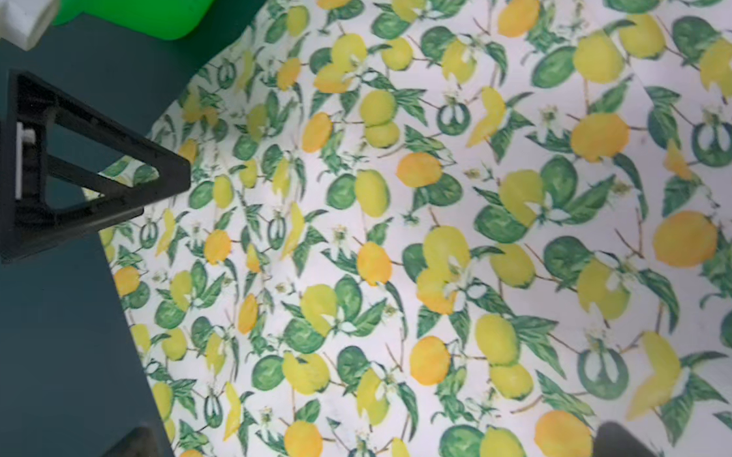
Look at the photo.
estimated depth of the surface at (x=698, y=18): 194 mm
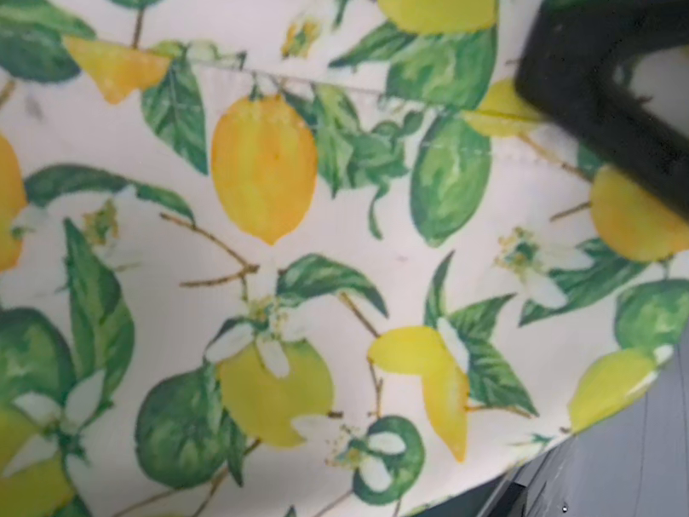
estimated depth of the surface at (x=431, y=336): 135 mm
